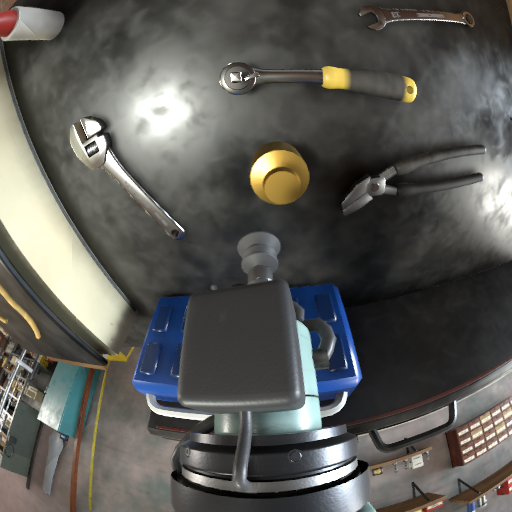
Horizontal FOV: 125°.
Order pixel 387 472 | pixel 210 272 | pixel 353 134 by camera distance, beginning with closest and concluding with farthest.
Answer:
pixel 353 134
pixel 210 272
pixel 387 472

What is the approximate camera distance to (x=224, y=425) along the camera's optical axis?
62mm

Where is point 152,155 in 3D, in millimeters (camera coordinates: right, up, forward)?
(-117, 114, 231)

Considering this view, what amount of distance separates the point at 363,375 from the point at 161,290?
347mm

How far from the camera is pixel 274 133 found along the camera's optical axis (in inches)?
8.62

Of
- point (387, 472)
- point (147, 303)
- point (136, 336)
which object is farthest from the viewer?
point (387, 472)

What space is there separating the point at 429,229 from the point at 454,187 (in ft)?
0.262

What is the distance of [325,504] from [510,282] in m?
0.574

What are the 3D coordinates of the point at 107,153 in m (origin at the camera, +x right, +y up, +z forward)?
(-0.171, 0.118, 0.214)

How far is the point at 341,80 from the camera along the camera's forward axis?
0.164m

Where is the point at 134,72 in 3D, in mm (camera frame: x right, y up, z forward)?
(-127, 192, 168)

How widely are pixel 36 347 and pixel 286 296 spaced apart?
57.5 cm

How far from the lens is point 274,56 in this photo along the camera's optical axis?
0.167m

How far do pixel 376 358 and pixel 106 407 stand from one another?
102.78 inches

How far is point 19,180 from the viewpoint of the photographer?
182 millimetres

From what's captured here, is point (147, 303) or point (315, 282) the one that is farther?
point (147, 303)

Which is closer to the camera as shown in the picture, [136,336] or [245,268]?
[245,268]

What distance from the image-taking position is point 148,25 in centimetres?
13.5

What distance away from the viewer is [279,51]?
163 mm

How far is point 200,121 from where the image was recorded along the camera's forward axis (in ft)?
0.689

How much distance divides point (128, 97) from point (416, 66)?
31.7cm

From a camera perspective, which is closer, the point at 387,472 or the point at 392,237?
the point at 392,237

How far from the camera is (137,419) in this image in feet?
5.189
